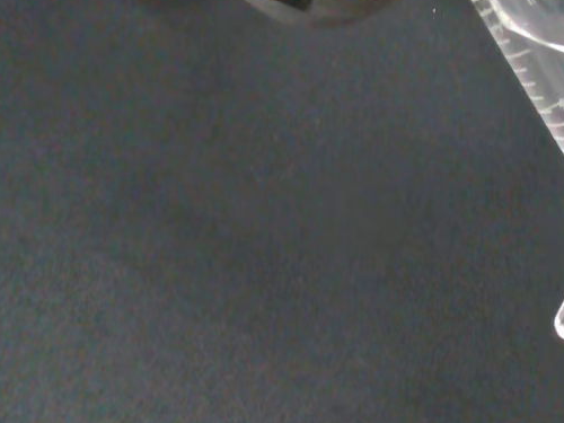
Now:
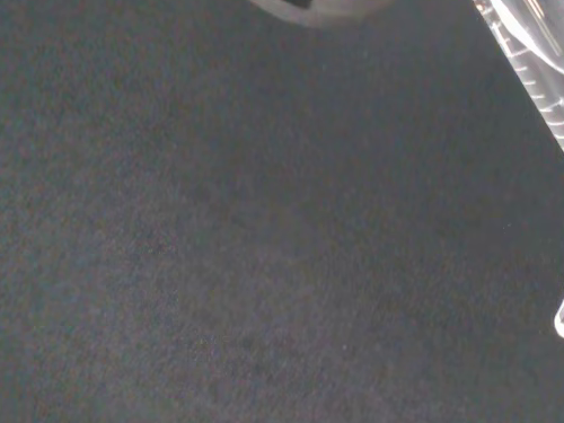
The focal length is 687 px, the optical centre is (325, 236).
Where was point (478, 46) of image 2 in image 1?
[431, 106]
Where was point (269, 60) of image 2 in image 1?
[221, 134]
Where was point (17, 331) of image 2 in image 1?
out of view
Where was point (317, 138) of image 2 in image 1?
[271, 206]
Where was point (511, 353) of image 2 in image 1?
out of view
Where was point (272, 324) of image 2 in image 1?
[225, 410]
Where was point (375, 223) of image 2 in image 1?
[334, 292]
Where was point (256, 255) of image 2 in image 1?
[208, 333]
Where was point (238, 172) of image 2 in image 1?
[190, 246]
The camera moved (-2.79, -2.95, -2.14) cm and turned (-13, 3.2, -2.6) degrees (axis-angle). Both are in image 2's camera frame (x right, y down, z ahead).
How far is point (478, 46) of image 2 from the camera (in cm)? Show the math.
In image 1: (431, 106)
Lens distortion: small
With the camera's turn undone = (431, 106) rotated by (13, -3.2, 2.6) degrees = (408, -59)
Disparity in y = -59 − 46 = -105 px
Pixels from centre = -59 − 236 = -295 px
Depth = (focal length × move down − pixels from centre × move ahead) ÷ disparity = (687 × (-2.95) − (-295) × (-2.14)) ÷ (-105) = (-2026.65 − 631.3) ÷ (-105) = -2657.95 ÷ (-105) = 25.3 cm
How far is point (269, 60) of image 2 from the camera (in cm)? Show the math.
In image 1: (221, 134)
Lens distortion: small
With the camera's turn undone = (221, 134) rotated by (13, -3.2, 2.6) degrees = (182, -42)
Disparity in y = -42 − 60 = -102 px
Pixels from centre = -42 − 236 = -278 px
Depth = (focal length × move down − pixels from centre × move ahead) ÷ disparity = (687 × (-2.95) − (-278) × (-2.14)) ÷ (-102) = (-2026.65 − 594.92) ÷ (-102) = -2621.57 ÷ (-102) = 25.7 cm
